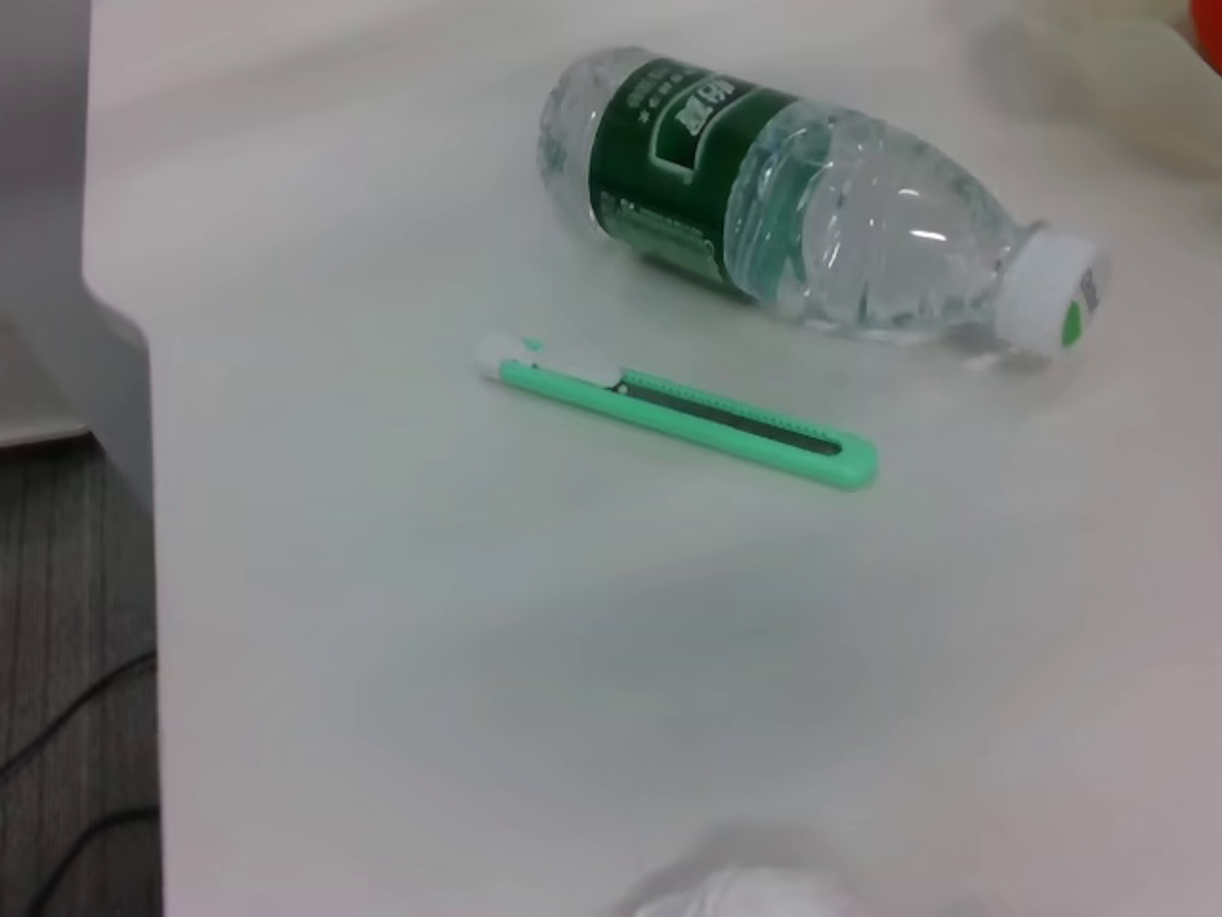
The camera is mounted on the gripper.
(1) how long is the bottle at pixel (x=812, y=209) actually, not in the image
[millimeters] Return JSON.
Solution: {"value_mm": 182}
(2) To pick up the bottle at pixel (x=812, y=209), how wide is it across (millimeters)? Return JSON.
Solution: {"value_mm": 61}
